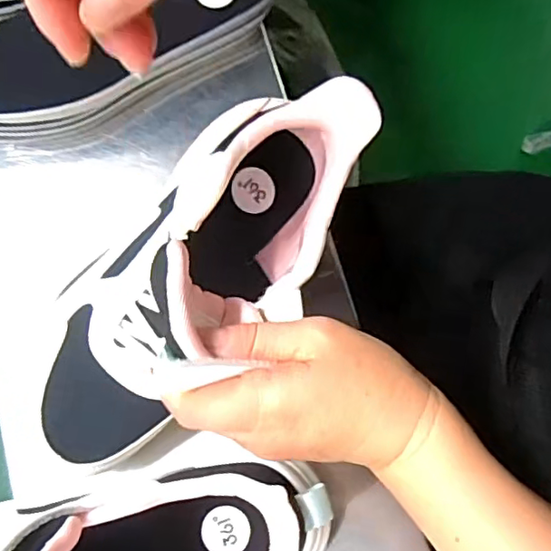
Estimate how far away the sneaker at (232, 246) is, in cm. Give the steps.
Edges: (366, 85), (49, 447)
True size parallel to the image plane ≈ 24.2 cm
Apparent size = sqrt((366 - 49)^2 + (447 - 85)^2) = 481 px
Focal length ≈ 570 px
Distance from the camera = focal length * true size / apparent size = 570 * 24.2 / 481 = 28.7 cm
